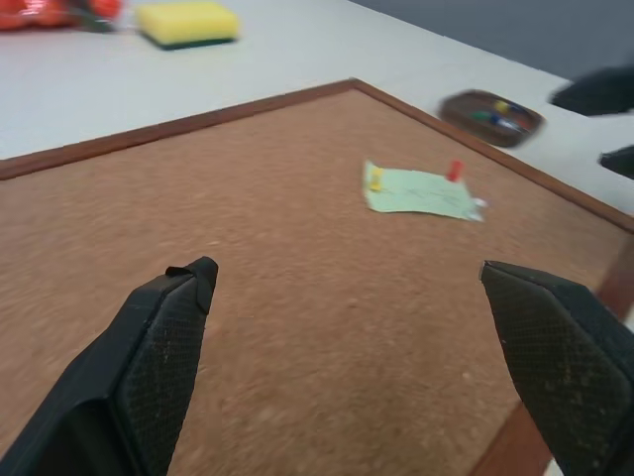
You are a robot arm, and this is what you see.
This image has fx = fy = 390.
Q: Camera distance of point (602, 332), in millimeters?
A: The depth is 65 mm.
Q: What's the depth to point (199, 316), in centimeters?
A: Point (199, 316) sits about 9.3 cm away.
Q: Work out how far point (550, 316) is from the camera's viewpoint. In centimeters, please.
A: Depth: 7.4 cm.
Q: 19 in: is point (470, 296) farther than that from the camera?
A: No
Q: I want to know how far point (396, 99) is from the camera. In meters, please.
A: It's roughly 0.372 m from the lens.
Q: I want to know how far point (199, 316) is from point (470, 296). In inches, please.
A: 5.8 in or so.
